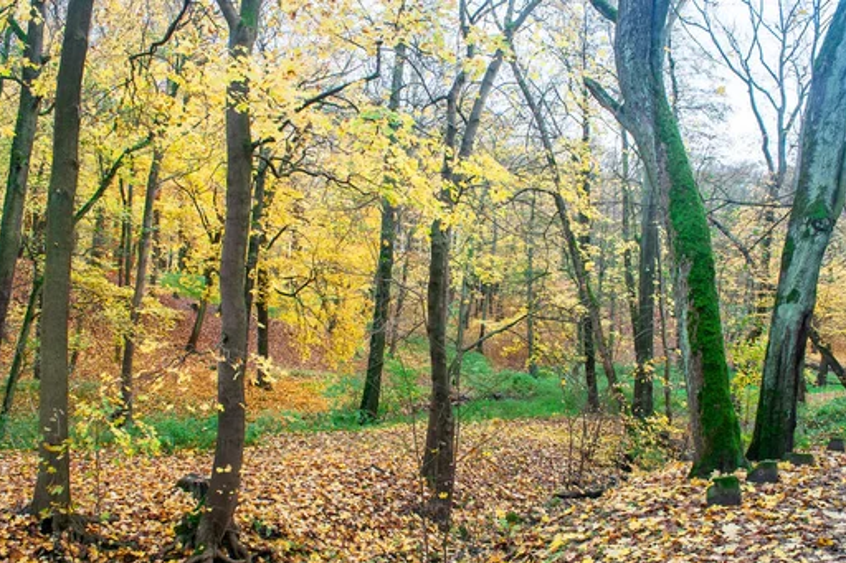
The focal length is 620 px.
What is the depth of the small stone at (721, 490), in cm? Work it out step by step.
Endpoints: (706, 491), (741, 491)
True size ~ 32.8 cm
Size in the image = 741 - 706 = 35 px
Distance from the camera = focal length * true size / size in the image = 620 * 32.8 / 35 = 581.0 cm
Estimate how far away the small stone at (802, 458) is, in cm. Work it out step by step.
Endpoints: (786, 458), (814, 459)
True size ~ 32.1 cm
Size in the image = sqrt((814 - 786)**2 + (459 - 458)**2) = 28 px
Distance from the camera = focal length * true size / size in the image = 620 * 32.1 / 28 = 710.8 cm
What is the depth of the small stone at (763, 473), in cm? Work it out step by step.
Endpoints: (746, 476), (779, 475)
True size ~ 33.6 cm
Size in the image = sqrt((779 - 746)**2 + (476 - 475)**2) = 33 px
Distance from the camera = focal length * true size / size in the image = 620 * 33.6 / 33 = 631.3 cm
